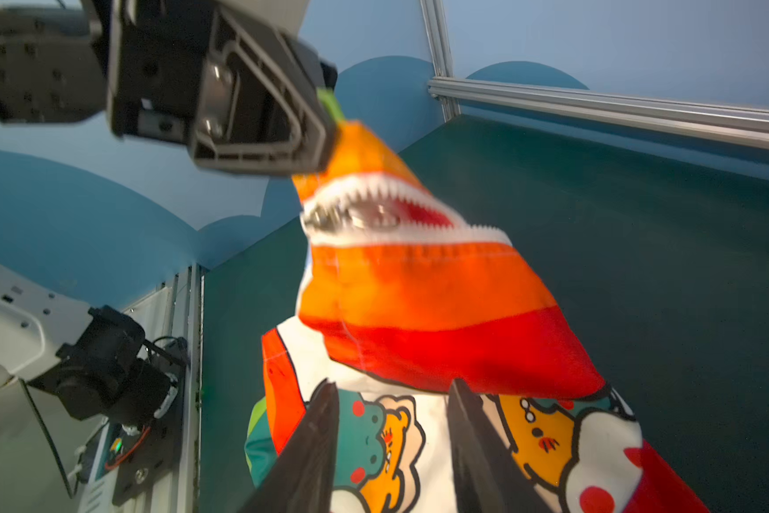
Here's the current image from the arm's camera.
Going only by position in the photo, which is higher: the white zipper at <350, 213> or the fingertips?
The white zipper at <350, 213>
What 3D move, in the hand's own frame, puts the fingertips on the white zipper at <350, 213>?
Left 1.1 cm / up 4.7 cm / forward 2.8 cm
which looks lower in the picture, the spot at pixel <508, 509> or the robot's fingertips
The spot at pixel <508, 509>
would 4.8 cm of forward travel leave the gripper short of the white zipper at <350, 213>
No
